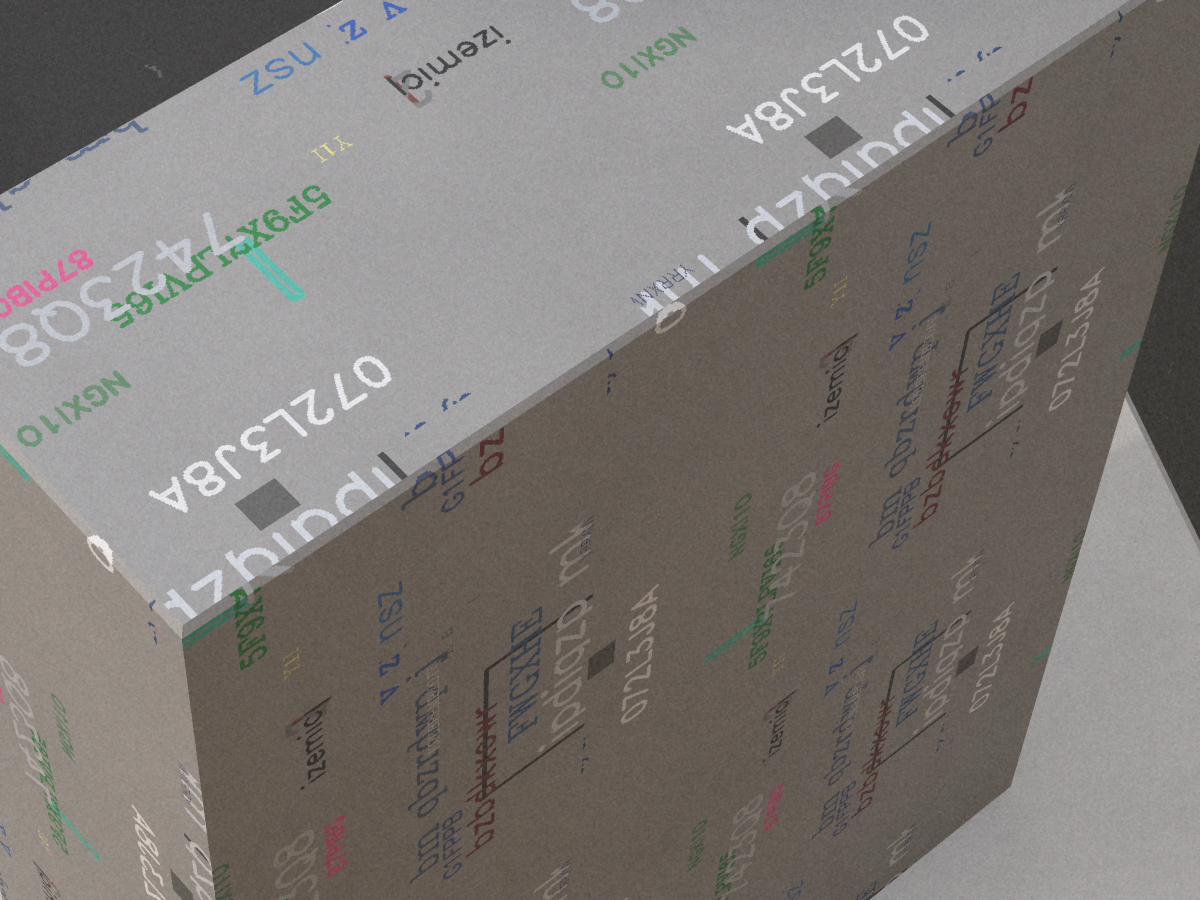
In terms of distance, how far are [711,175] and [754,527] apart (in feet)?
0.186

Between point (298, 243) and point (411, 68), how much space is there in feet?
0.092

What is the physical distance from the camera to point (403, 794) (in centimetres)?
34.6

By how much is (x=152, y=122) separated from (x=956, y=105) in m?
0.089

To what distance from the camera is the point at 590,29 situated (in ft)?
1.110

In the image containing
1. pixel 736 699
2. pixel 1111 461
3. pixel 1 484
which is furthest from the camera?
pixel 1111 461

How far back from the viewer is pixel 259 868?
13.10 inches

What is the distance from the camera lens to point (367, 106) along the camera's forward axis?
330 millimetres

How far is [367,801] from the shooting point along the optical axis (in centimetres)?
34.1

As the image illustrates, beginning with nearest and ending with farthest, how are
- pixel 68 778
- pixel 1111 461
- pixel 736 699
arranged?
pixel 68 778 < pixel 736 699 < pixel 1111 461

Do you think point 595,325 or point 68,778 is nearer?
point 595,325

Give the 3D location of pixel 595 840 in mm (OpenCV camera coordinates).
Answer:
(-1, 52, 397)

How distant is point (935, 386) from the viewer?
37.7 cm

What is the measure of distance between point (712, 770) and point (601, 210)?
113mm

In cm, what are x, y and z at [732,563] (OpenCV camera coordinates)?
(1.6, 1.4, 36.9)

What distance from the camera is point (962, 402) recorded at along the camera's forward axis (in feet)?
1.269

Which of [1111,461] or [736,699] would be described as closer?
[736,699]

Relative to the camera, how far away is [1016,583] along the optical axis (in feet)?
1.469

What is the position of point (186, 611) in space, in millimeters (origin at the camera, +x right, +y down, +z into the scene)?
(-40, 16, 289)

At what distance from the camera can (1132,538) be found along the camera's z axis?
548 millimetres

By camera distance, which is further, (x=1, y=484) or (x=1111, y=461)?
(x=1111, y=461)

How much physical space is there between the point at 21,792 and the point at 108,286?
0.294 feet

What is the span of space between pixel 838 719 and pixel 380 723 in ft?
0.387
